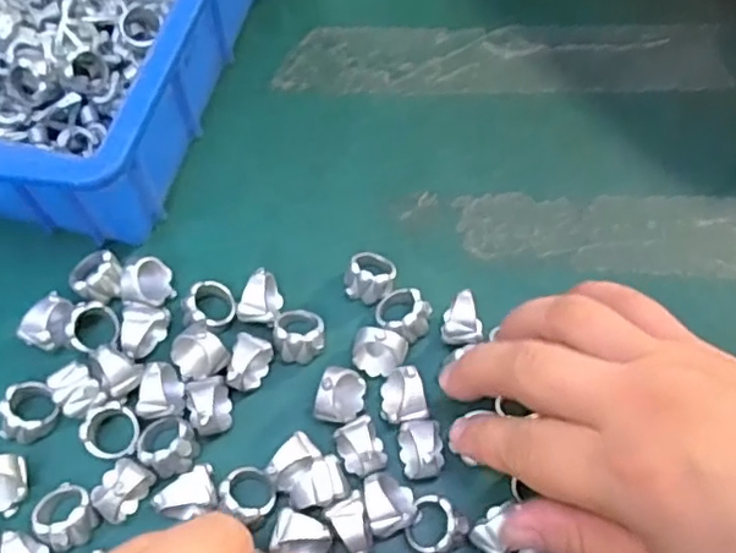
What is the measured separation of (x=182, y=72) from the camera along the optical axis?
30.2cm

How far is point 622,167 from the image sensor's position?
1.096 feet

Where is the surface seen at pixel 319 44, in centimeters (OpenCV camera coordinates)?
(-2.5, -12.0, 36.2)

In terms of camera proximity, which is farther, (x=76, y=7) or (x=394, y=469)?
(x=76, y=7)

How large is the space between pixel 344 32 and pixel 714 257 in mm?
212

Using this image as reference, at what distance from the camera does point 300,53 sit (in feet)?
1.185

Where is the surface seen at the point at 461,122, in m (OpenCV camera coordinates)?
(0.046, -0.076, 0.345)

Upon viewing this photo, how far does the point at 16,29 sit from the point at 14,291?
0.123m

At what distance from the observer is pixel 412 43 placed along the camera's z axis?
1.194 feet

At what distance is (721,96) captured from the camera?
0.350 m

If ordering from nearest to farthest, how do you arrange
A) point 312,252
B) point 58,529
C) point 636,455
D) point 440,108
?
point 636,455 → point 58,529 → point 312,252 → point 440,108

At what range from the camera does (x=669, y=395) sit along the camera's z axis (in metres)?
0.203

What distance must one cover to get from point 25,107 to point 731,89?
0.343 meters

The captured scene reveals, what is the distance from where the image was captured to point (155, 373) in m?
0.270

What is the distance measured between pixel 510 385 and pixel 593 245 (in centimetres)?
11.8

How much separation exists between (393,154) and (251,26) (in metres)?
0.110

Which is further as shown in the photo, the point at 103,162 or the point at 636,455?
the point at 103,162

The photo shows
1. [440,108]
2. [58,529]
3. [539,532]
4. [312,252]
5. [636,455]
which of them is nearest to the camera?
[636,455]

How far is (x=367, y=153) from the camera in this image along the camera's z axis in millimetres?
337

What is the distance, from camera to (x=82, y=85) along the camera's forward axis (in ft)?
1.070

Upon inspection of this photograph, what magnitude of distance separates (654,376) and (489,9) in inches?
9.52

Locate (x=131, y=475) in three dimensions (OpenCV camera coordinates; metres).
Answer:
(-0.086, 0.072, 0.253)

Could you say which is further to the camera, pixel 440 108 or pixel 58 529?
pixel 440 108
